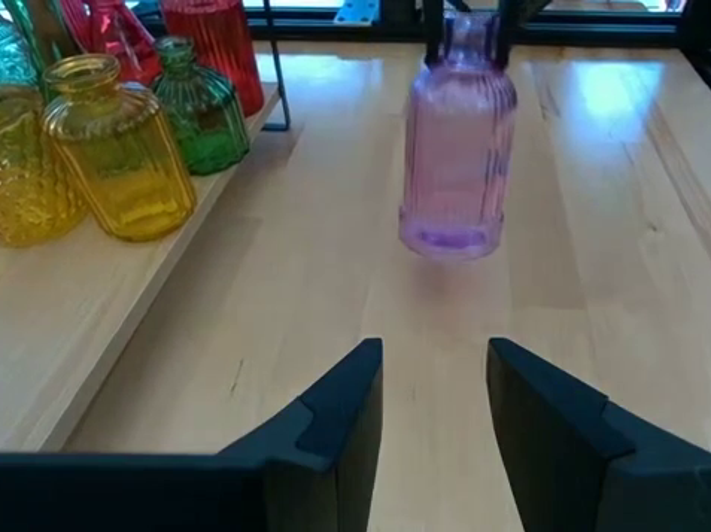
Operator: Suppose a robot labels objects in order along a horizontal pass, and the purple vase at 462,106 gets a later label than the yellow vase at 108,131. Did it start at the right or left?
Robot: Left.
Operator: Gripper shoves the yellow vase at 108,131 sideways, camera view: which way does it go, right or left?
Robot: Left.
